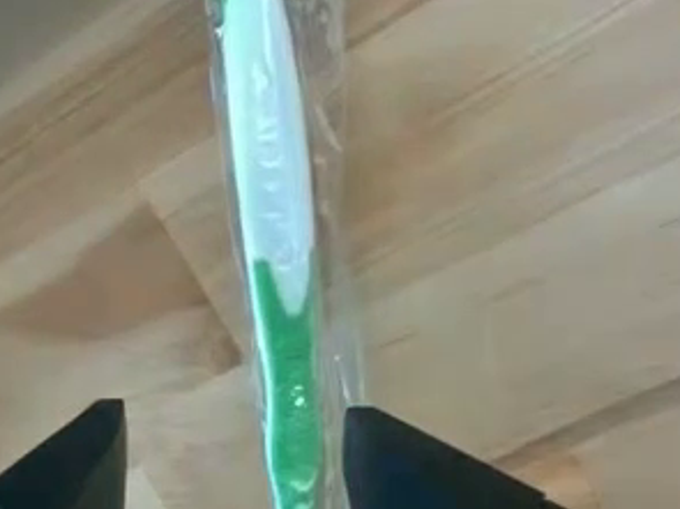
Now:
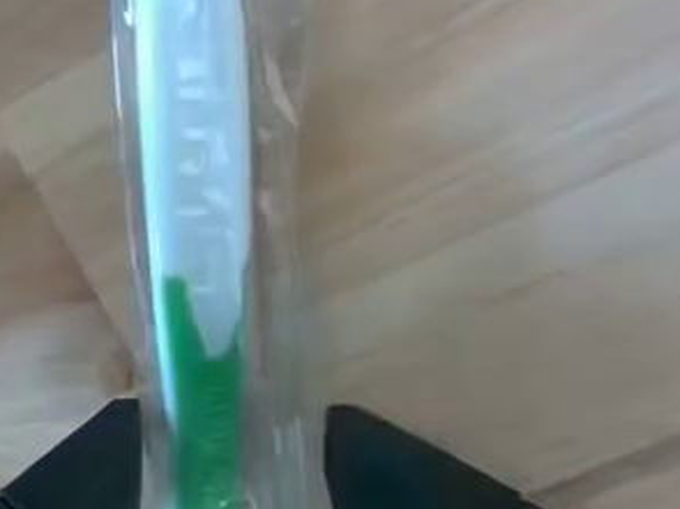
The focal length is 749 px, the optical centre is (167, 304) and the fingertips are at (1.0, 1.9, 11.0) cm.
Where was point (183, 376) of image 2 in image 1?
[271, 329]
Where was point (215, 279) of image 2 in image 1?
[291, 260]
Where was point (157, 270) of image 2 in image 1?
[250, 255]
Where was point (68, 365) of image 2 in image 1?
[188, 351]
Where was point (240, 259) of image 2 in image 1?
[308, 246]
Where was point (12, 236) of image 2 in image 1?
[150, 261]
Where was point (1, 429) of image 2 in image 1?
[141, 398]
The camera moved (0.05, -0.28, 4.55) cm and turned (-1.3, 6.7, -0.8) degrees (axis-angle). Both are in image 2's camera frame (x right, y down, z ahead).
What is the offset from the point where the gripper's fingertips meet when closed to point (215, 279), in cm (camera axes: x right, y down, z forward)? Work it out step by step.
Same point in image 1: (291, 260)
Lens distortion: too large to triangulate
Estimated depth ≈ 9.0 cm
Right of the camera = (x − centre x) × depth / focal length = (215 − 167) × 9.0 / 749 = 0.6 cm
Down from the camera = (y − centre y) × depth / focal length = (279 − 304) × 9.0 / 749 = -0.3 cm
From the fingertips = (right, down, depth) − fingertips = (0.6, -0.3, 9.0) − (1.0, 1.9, 11.0) = (-0.4, -2.2, -2.0) cm
Is that point where the fingertips would close? no
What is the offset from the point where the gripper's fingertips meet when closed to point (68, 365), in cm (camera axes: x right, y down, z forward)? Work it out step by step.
Same point in image 1: (188, 351)
Lens distortion: small
Corrected for the turn = (188, 351) rotated by (1.3, -6.7, 0.8) degrees = (100, 334)
Shift in x = 100 − 68 = 32 px
Pixels from centre = 100 − 167 = -67 px
Depth = (focal length × move right − pixels from centre × move ahead) / shift = (749 × 0.05 − (-67) × 4.55) / 32 = (37.45 − (-304.85)) / 32 = 342.3 / 32 = 10.7 cm
Right of the camera = (x − centre x) × depth / focal length = (68 − 167) × 10.7 / 749 = -1.4 cm
Down from the camera = (y − centre y) × depth / focal length = (365 − 304) × 10.7 / 749 = 0.9 cm
From the fingertips = (right, down, depth) − fingertips = (-1.4, 0.9, 10.7) − (1.0, 1.9, 11.0) = (-2.4, -1.0, -0.3) cm
Is that point where the fingertips would close? maybe
